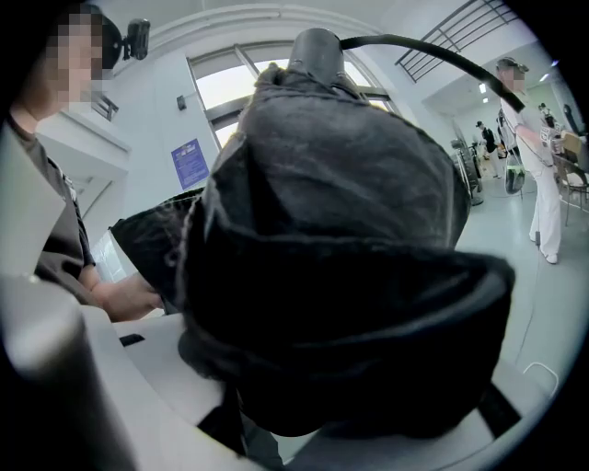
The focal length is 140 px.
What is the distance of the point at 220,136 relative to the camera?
1.381m

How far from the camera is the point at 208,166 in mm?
1123

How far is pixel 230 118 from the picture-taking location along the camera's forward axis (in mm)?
1389

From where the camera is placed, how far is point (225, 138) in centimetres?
139.9

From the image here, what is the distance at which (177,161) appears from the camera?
103.0cm

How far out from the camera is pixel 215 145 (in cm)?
114.5

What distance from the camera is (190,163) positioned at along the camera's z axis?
107.0cm
